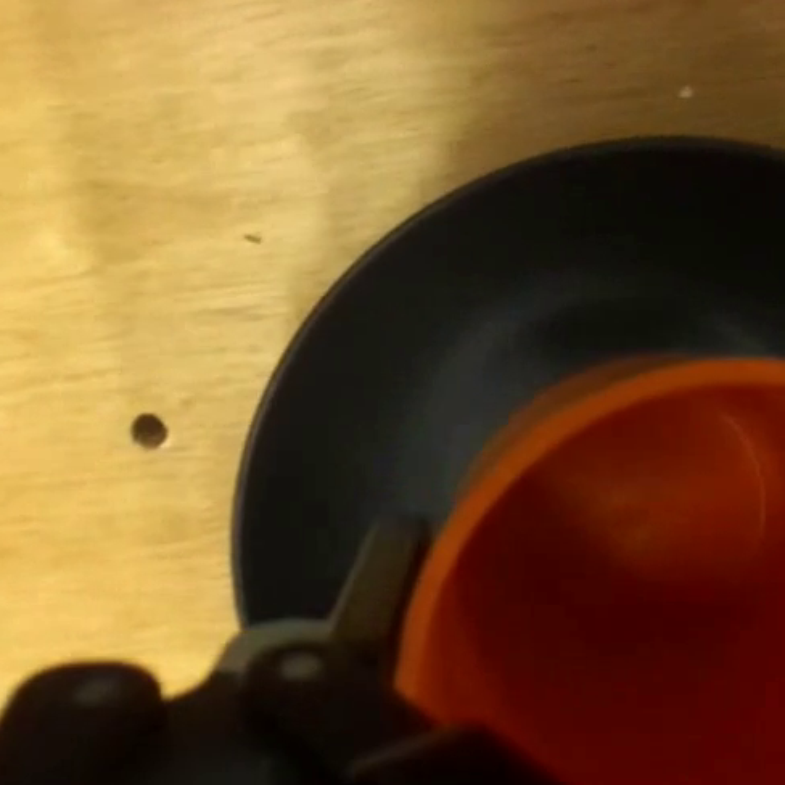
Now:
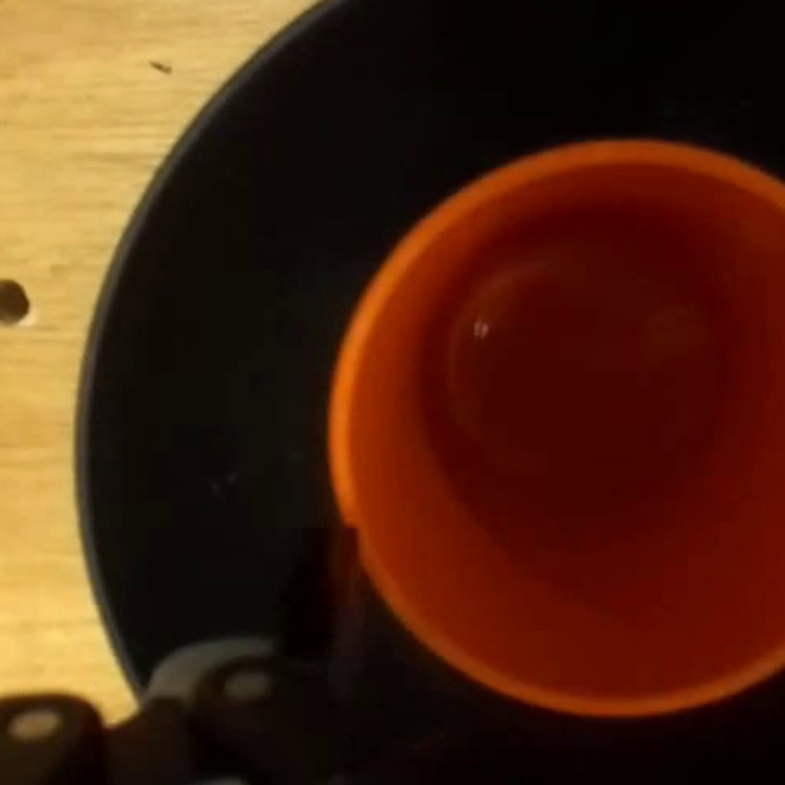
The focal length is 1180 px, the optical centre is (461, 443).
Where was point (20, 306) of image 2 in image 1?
[160, 433]
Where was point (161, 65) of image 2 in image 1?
[253, 236]
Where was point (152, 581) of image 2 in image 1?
hidden
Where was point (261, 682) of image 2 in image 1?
on the gripper
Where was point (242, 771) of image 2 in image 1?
on the gripper
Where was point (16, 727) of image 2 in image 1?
on the gripper
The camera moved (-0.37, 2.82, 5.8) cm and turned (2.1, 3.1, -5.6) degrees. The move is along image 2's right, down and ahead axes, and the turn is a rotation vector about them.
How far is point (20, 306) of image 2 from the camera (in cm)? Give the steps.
Match in image 1: (160, 433)
Lens distortion: small
Without the rotation = (160, 433) rotated by (-2.1, -3.1, 5.6) degrees = (91, 443)
Parallax in y = 443 - 306 = 137 px
Pixels from centre = 443 - 443 = 0 px
Depth = (focal length * move down - pixels from centre * move ahead) / parallax = (1180 * 2.82 - 0 * 5.8) / 137 = (3327.6 - 0) / 137 = 3327.6 / 137 = 24.3 cm
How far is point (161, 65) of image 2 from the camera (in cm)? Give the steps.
Match in image 1: (253, 236)
Lens distortion: small
Without the rotation = (253, 236) rotated by (-2.1, -3.1, 5.6) degrees = (207, 256)
Parallax in y = 256 - 65 = 191 px
Pixels from centre = 256 - 443 = -187 px
Depth = (focal length * move down - pixels from centre * move ahead) / parallax = (1180 * 2.82 - (-187) * 5.8) / 191 = (3327.6 - (-1084.6)) / 191 = 4412.2 / 191 = 23.1 cm
